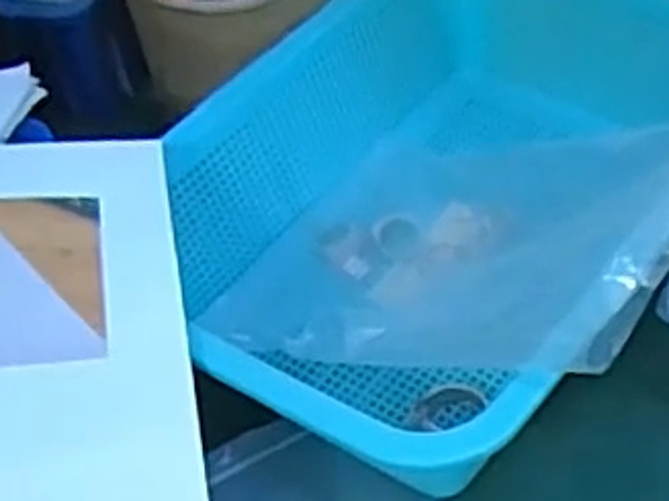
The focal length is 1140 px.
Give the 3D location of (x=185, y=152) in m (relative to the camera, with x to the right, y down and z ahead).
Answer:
(-0.055, -0.036, 0.444)

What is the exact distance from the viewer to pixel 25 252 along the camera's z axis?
0.399 m

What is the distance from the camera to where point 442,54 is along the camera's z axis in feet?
1.803

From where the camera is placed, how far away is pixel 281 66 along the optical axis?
1.595ft

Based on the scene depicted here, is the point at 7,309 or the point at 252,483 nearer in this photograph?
the point at 7,309

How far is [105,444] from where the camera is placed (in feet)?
1.150

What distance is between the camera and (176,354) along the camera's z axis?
14.81 inches

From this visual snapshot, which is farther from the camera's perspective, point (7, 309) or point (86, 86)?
point (86, 86)

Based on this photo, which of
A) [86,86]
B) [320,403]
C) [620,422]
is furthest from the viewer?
[86,86]

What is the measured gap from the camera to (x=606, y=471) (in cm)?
40.8

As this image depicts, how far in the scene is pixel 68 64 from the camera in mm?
567

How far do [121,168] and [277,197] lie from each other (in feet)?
0.267

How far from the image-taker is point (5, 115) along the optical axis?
44.6 cm

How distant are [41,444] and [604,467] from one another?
19.5 cm

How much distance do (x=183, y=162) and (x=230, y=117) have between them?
0.034m

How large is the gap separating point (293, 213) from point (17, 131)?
0.377 ft

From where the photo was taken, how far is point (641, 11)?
49.7 centimetres

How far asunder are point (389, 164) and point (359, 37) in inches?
2.26

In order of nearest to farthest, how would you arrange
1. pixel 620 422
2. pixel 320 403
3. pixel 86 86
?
pixel 320 403
pixel 620 422
pixel 86 86

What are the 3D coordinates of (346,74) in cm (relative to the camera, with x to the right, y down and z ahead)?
(0.6, -7.8, 51.6)

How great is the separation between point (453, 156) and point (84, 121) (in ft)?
0.614

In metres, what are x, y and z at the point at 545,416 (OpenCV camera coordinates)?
(0.080, 0.063, 0.428)
